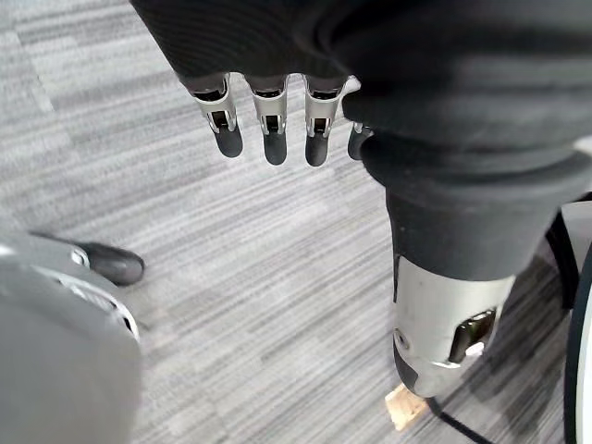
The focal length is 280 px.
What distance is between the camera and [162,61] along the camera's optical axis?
51.9cm

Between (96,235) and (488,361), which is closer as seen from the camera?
(96,235)

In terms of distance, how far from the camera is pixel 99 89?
0.481 m

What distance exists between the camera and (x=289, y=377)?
60.2 cm

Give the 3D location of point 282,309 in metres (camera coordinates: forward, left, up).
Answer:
(0.597, 0.045, -0.168)

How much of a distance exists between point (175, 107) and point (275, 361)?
1.777 ft

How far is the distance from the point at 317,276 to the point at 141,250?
1.157 ft

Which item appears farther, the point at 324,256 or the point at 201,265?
the point at 324,256

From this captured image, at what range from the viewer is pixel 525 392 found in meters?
0.887

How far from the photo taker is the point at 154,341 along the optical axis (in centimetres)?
50.7

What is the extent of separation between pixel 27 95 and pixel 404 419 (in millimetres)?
1028

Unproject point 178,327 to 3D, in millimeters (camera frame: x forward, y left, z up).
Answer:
(523, 235, -182)

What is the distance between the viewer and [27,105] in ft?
1.458

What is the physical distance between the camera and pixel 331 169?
647mm

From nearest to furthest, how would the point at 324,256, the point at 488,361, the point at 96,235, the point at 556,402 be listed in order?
1. the point at 96,235
2. the point at 324,256
3. the point at 488,361
4. the point at 556,402

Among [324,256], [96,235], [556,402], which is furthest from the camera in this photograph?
[556,402]

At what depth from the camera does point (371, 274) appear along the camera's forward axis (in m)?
0.678

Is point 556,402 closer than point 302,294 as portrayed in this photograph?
No

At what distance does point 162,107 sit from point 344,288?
525 millimetres

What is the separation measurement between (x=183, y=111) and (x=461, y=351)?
23.21 inches

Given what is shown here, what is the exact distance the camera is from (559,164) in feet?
0.174

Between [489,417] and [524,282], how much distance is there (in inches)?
16.53

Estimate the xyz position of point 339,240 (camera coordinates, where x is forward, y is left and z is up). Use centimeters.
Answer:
(64.9, -8.2, -2.2)
